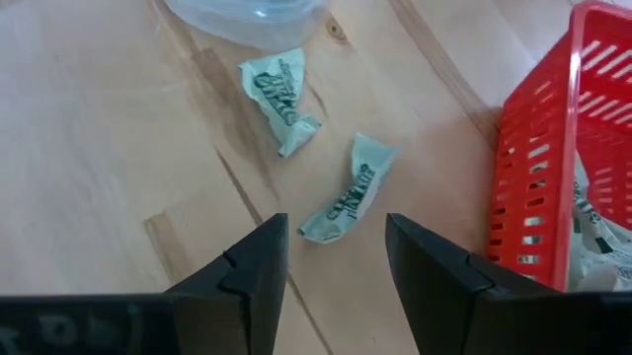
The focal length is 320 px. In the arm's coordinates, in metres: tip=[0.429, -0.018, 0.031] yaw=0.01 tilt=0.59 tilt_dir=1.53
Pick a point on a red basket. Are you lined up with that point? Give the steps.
Red basket: pixel (567, 109)
Spot straight below the gripper: (337, 233)
Offset right in the image ~ 0.075 m
Offset up in the image ~ 0.039 m
Image right, in the arm's axes = (cos(yaw), sin(yaw)) = (cos(0.01), sin(0.01)) = (1.000, 0.010)
Image up, in the arm's axes = (-sin(yaw), cos(yaw)) = (-0.010, 1.000)
Move = offset right * image right + offset up * image up = 0.075 * (1.000, 0.010) + 0.039 * (-0.010, 1.000) = (0.075, 0.040) m
New position = tip + move = (0.429, -0.018) + (0.075, 0.040) = (0.504, 0.022) m
Distance to move = sqrt(0.075**2 + 0.040**2) = 0.085 m
Lined up (within 0.02 m)? 0.085 >= 0.02, so no
